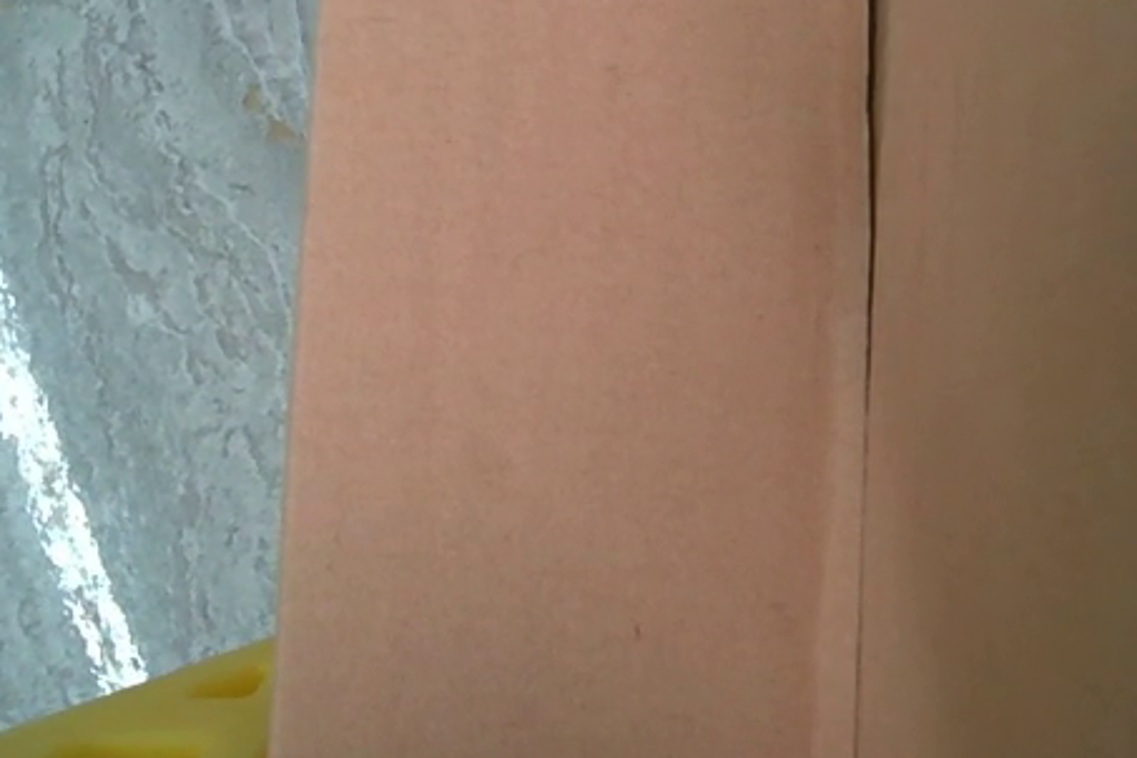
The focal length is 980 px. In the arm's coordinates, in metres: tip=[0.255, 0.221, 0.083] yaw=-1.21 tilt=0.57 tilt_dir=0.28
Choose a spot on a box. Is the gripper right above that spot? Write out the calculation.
Box: at (591, 330)
Spot straight below the gripper: (554, 675)
Offset right in the image ≈ 0.000 m
Offset up in the image ≈ 0.029 m
Image right, in the arm's axes = (cos(yaw), sin(yaw)) = (cos(-1.21), sin(-1.21)) = (0.353, -0.936)
Image up, in the arm's axes = (-sin(yaw), cos(yaw)) = (0.936, 0.353)
Move = offset right × image right + offset up × image up = 0.000 × (0.353, -0.936) + 0.029 × (0.936, 0.353) = (0.027, 0.010) m
Target = tip + move = (0.255, 0.221) + (0.027, 0.010) = (0.282, 0.231) m
Distance to move = √(0.027² + 0.010²) = 0.029 m
Lined up (within 0.02 m)? 0.029 ≥ 0.02, so no
